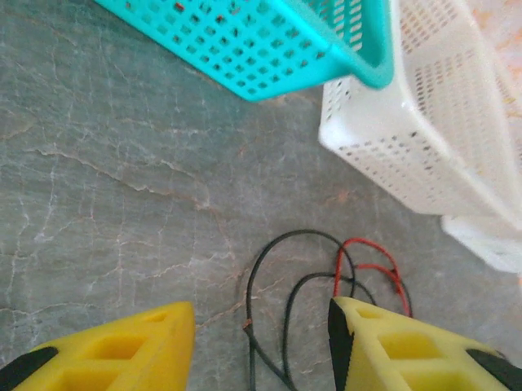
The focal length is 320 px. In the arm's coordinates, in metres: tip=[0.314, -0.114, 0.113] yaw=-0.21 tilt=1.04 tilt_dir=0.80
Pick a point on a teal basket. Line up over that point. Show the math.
Teal basket: at (263, 48)
Spot straight below the gripper: (131, 316)
Error right in the picture ≈ 0.033 m
Error up in the picture ≈ 0.150 m
Picture right, in the arm's axes = (cos(yaw), sin(yaw)) = (cos(-0.21), sin(-0.21)) = (0.978, -0.208)
Picture up, in the arm's axes = (-sin(yaw), cos(yaw)) = (0.208, 0.978)
Move = error right × picture right + error up × picture up = 0.033 × (0.978, -0.208) + 0.150 × (0.208, 0.978) = (0.063, 0.140) m
Goal = tip + move = (0.314, -0.114) + (0.063, 0.140) = (0.377, 0.026) m
Distance to move = √(0.063² + 0.140²) = 0.154 m
Already lined up (within 0.02 m)? 0.154 ≥ 0.02, so no
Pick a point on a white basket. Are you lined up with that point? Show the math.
White basket: at (428, 138)
Spot straight below the gripper: (131, 316)
Error right in the picture ≈ 0.152 m
Error up in the picture ≈ 0.116 m
Picture right, in the arm's axes = (cos(yaw), sin(yaw)) = (cos(-0.21), sin(-0.21)) = (0.978, -0.208)
Picture up, in the arm's axes = (-sin(yaw), cos(yaw)) = (0.208, 0.978)
Move = error right × picture right + error up × picture up = 0.152 × (0.978, -0.208) + 0.116 × (0.208, 0.978) = (0.173, 0.082) m
Goal = tip + move = (0.314, -0.114) + (0.173, 0.082) = (0.487, -0.032) m
Distance to move = √(0.173² + 0.082²) = 0.191 m
Lined up (within 0.02 m)? 0.191 ≥ 0.02, so no
